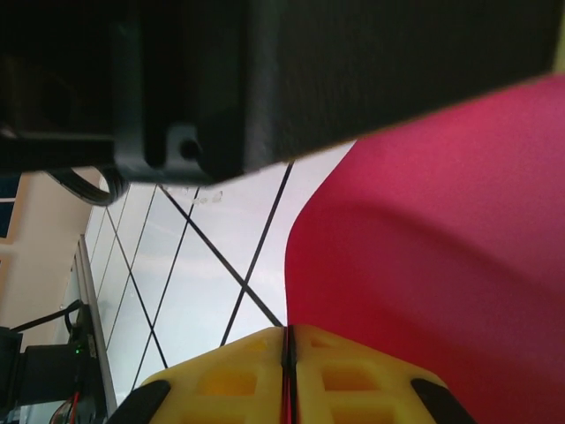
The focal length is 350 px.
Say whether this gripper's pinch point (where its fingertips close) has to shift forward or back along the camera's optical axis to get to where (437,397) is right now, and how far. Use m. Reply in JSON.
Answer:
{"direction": "back", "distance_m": 0.036}

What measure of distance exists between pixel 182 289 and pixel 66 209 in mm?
487

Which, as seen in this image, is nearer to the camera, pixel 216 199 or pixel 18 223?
pixel 216 199

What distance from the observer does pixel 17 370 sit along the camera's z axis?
1.206ft

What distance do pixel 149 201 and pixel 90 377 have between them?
0.699 ft

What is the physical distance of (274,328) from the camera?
87 millimetres

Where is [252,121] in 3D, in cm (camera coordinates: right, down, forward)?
(-0.4, -1.3, 4.7)

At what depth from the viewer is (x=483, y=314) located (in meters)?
0.10

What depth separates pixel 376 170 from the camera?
134 mm

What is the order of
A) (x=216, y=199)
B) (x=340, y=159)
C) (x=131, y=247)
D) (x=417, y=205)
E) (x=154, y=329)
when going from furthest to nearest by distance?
(x=131, y=247)
(x=154, y=329)
(x=216, y=199)
(x=340, y=159)
(x=417, y=205)

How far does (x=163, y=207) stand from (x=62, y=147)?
0.921ft

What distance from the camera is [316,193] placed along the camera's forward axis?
0.522ft

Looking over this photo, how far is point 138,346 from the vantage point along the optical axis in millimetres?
309

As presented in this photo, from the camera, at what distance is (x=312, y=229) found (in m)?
0.16

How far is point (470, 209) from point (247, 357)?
0.257 ft

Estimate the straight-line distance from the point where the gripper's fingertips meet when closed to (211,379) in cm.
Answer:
2.9

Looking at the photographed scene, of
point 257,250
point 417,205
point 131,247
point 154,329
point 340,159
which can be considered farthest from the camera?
point 131,247

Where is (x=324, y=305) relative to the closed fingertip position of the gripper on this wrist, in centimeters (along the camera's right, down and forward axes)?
(1.5, 0.2, 5.0)

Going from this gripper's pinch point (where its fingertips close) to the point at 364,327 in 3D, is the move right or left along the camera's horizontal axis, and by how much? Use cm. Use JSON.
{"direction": "right", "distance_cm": 2.8}

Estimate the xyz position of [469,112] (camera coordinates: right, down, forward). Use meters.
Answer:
(0.059, -0.033, 0.109)

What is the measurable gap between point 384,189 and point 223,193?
0.13m

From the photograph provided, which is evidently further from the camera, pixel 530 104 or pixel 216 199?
pixel 216 199

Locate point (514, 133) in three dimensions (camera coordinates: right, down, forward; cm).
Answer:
(6.6, -2.3, 9.8)

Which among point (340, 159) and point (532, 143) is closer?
point (532, 143)

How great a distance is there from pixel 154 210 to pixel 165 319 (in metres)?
0.12

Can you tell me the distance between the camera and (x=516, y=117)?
98 millimetres

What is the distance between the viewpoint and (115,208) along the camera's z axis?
1.558ft
